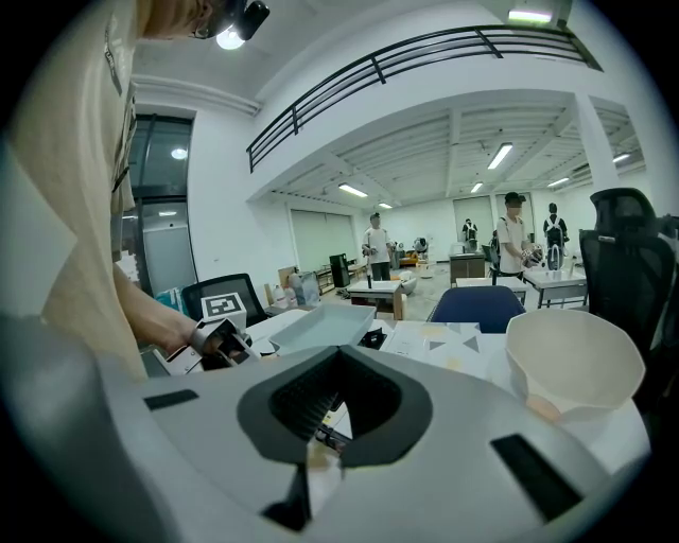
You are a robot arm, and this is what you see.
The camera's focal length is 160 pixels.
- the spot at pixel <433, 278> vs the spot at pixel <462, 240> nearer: the spot at pixel <433, 278>
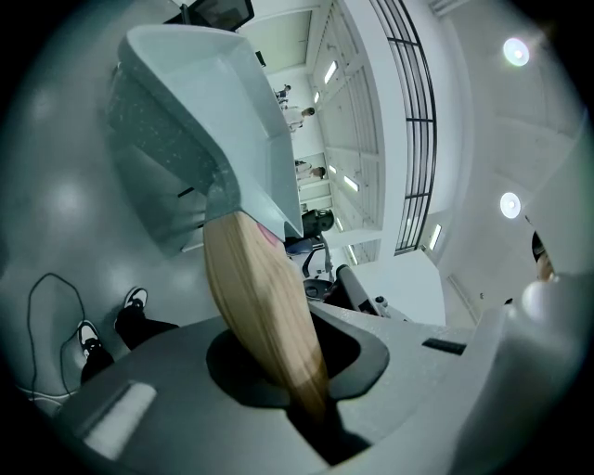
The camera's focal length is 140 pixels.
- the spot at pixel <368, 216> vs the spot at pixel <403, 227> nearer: the spot at pixel <403, 227>
